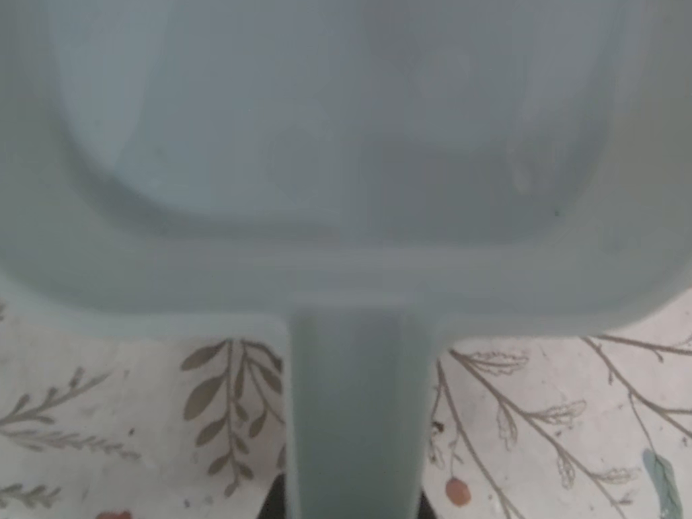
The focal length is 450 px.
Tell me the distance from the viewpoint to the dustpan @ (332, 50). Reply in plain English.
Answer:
9.6 cm or so.
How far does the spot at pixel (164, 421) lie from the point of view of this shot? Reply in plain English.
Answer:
The depth is 10.0 cm.
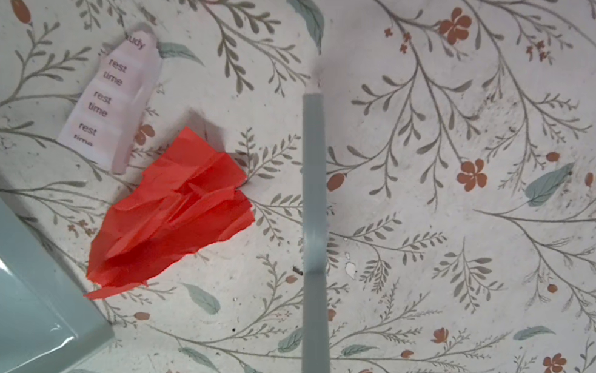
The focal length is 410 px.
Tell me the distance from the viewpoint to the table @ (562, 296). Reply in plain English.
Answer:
26.2 cm or so.
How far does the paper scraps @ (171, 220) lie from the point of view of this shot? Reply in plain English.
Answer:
The depth is 21.3 cm.
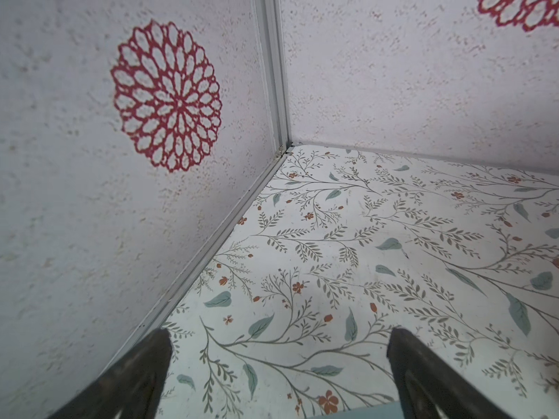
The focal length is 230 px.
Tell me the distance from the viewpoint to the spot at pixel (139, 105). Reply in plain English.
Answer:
27.5 cm or so.
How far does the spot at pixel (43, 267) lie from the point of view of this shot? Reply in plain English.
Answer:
The depth is 22.6 cm.
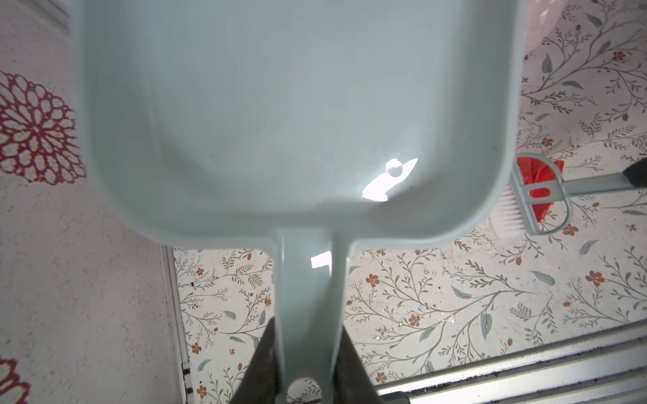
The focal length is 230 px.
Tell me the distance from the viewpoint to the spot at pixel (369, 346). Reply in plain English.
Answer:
34.6 cm or so.
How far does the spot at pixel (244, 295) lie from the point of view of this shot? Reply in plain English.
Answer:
The depth is 40.3 cm.
